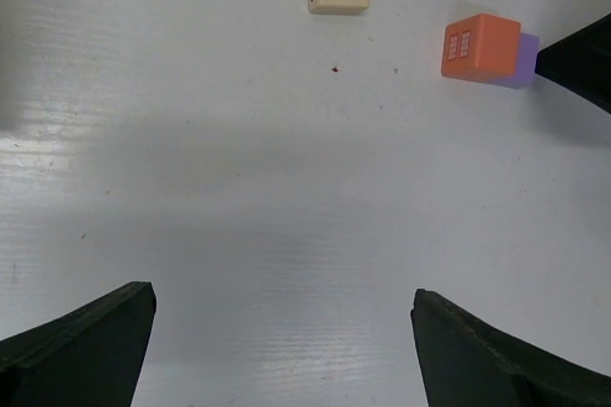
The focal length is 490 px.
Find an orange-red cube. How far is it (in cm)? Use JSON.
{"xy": [481, 45], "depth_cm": 26.5}
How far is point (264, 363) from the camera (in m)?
0.28
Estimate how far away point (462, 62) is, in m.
0.28
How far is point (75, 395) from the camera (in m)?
0.10
